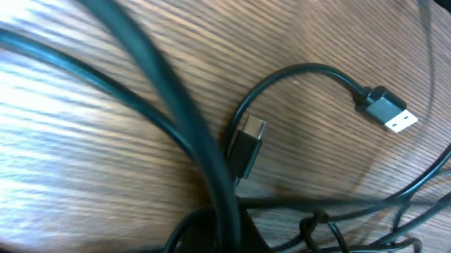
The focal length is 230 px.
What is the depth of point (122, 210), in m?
0.085
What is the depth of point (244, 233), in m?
0.063
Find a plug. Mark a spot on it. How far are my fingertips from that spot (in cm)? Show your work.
Where the fingertips would meet: pixel (223, 207), depth ~ 9.5 cm
Plug: pixel (381, 106), depth ~ 11.0 cm
Forward = object depth - fingertip depth = 11.0 - 9.5 = 1.5 cm
Right of the fingertips ~ 7.6 cm
Down from the fingertips ~ -4.4 cm
Total distance = sqrt(forward**2 + right**2 + down**2) = sqrt(1.5**2 + 7.6**2 + (-4.4)**2) = 8.9 cm
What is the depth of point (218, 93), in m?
0.087
